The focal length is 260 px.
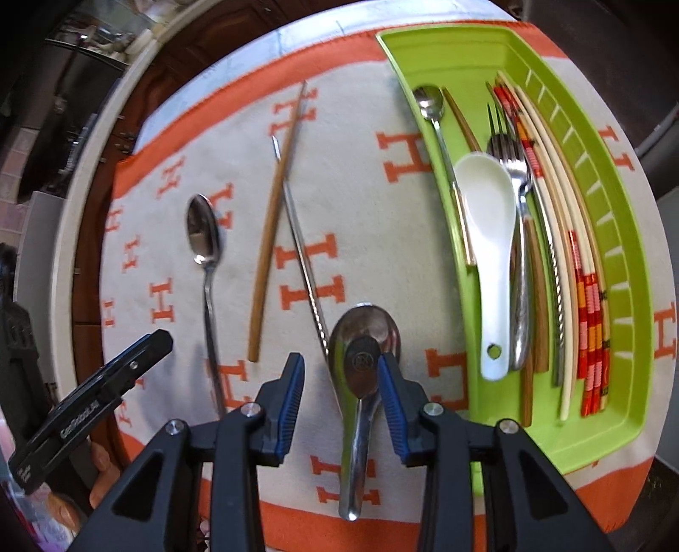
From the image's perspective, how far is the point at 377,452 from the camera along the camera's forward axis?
0.136 metres

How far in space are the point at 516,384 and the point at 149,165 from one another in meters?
0.456

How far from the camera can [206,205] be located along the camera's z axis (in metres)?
0.176

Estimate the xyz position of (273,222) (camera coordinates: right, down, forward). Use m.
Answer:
(-0.046, -0.048, 0.169)

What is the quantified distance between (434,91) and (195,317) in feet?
0.829

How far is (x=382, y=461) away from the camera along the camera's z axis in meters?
0.134

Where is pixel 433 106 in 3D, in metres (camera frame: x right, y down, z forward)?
(0.062, -0.125, 0.133)

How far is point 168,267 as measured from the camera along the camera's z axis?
0.212m

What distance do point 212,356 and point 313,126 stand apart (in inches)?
7.71

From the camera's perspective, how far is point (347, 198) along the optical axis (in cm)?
15.6

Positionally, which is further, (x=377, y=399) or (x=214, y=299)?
(x=214, y=299)

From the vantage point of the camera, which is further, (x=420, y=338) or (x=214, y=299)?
(x=214, y=299)

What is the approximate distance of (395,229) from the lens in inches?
5.71

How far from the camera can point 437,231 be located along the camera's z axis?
5.41 inches

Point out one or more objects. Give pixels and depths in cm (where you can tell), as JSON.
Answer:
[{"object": "small steel teaspoon", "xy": [431, 101], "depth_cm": 13.3}, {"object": "thin metal chopstick", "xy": [303, 254], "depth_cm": 16.1}, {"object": "white ceramic soup spoon", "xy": [488, 237], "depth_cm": 11.6}, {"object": "single brown wooden chopstick", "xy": [271, 230], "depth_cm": 16.9}, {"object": "lime-green plastic utensil tray", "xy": [628, 237]}, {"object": "steel fork", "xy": [518, 168], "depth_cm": 11.3}]

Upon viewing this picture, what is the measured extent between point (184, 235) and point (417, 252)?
203mm

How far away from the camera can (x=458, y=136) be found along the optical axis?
0.134 meters

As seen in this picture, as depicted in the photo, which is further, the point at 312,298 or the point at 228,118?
the point at 228,118
